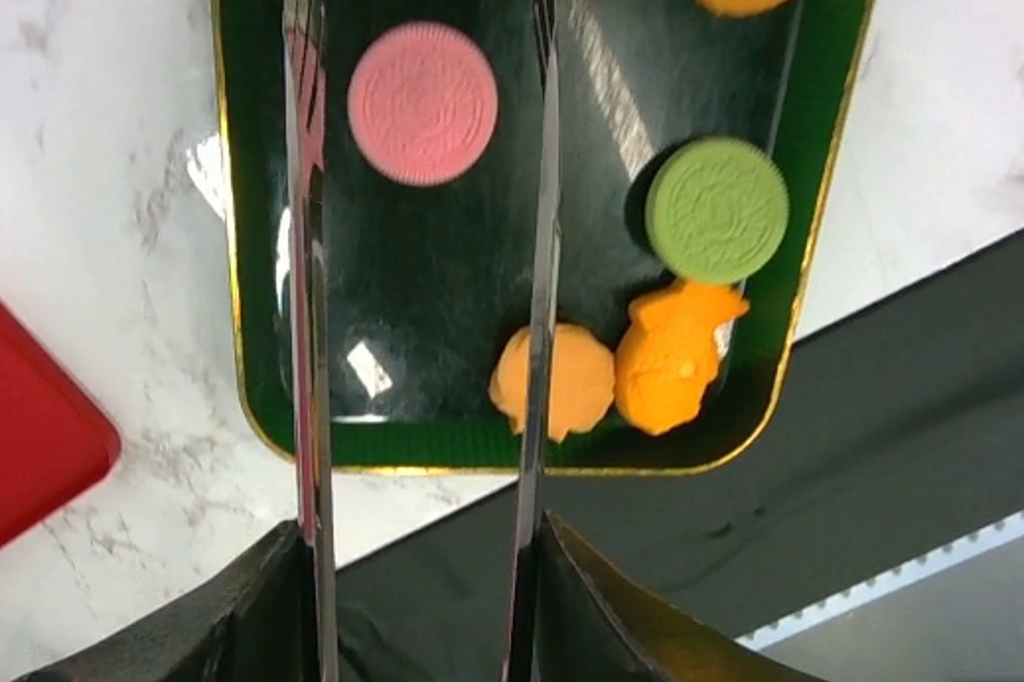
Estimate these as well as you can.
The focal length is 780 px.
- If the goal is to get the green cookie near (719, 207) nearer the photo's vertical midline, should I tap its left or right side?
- right
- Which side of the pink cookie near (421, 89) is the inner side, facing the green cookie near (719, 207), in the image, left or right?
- right
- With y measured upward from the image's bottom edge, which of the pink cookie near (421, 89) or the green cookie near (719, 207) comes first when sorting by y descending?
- the pink cookie
